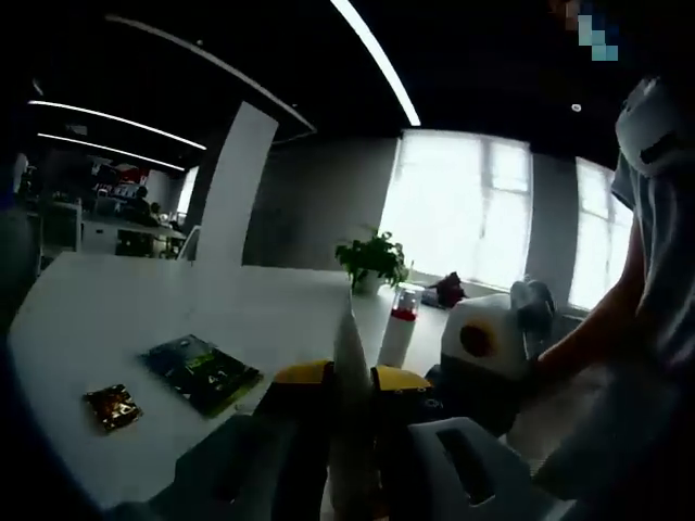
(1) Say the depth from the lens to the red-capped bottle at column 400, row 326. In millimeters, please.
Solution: 316mm.
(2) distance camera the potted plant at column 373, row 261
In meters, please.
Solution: Its depth is about 1.112m.
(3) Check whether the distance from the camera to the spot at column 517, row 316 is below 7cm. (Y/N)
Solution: N
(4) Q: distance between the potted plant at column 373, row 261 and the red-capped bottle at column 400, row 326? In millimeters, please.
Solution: Close to 802mm.
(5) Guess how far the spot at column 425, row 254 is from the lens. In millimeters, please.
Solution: Looks like 2550mm.
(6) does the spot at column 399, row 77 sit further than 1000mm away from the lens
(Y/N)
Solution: Y
